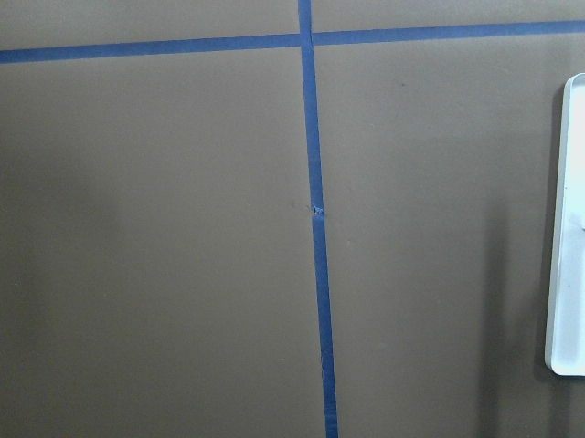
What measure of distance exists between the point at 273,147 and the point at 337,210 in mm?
71

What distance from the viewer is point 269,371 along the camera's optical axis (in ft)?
1.12

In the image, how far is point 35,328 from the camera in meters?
0.33

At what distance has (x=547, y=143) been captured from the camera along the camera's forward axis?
1.119ft

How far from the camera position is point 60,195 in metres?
0.33

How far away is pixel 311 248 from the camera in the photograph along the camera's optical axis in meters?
0.34

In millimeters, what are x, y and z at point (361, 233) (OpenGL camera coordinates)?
(55, -9, -339)

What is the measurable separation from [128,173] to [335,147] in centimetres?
16.2

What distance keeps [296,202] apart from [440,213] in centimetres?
11.5

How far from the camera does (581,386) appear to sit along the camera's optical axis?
35.1 centimetres

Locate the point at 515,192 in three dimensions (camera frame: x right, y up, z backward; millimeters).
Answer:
(179, 23, -342)

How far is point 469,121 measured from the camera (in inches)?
13.31

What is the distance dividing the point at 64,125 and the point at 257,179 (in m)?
0.15

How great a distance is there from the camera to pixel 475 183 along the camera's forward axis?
34.1cm

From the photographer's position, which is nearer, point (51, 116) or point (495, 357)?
point (51, 116)

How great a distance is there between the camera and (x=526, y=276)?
345 millimetres

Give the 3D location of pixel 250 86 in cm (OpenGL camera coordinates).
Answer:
(-3.3, 10.5, -33.0)

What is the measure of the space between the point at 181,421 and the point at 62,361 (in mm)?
105

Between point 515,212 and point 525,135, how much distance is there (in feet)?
0.20
